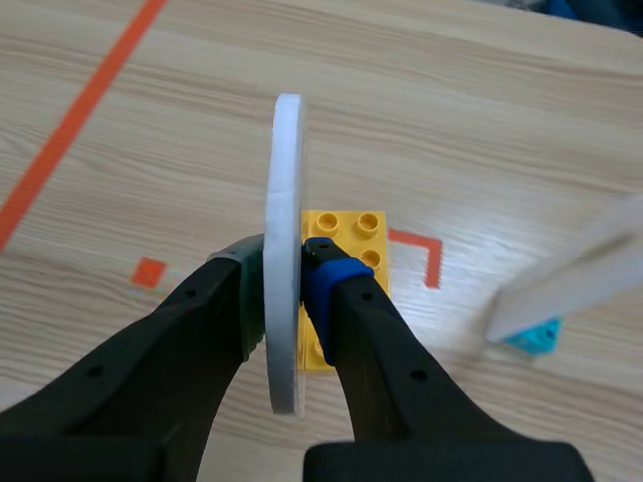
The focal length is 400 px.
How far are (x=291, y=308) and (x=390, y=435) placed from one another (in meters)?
0.033

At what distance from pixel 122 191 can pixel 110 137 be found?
0.056 metres

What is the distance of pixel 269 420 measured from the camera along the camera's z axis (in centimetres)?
24.1

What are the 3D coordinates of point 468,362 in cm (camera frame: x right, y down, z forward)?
(9.6, 8.4, 26.6)

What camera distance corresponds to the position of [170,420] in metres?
0.073

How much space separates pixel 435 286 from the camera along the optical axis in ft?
0.943

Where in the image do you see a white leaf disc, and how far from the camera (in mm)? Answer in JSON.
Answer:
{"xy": [285, 181], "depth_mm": 88}

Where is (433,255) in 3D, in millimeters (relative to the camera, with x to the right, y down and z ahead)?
(80, 13, 298)

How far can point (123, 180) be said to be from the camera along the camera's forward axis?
0.305 metres

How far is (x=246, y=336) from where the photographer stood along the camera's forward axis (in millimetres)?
107

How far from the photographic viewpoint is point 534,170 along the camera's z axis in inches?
13.45

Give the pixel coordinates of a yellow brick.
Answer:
[346, 226]

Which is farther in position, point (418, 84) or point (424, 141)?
point (418, 84)

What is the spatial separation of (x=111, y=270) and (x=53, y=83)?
0.641ft

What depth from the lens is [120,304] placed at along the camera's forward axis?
26.3cm

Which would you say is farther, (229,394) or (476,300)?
(476,300)

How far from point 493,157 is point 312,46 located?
0.671ft

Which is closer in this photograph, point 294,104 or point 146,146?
point 294,104

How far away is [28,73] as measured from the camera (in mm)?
345
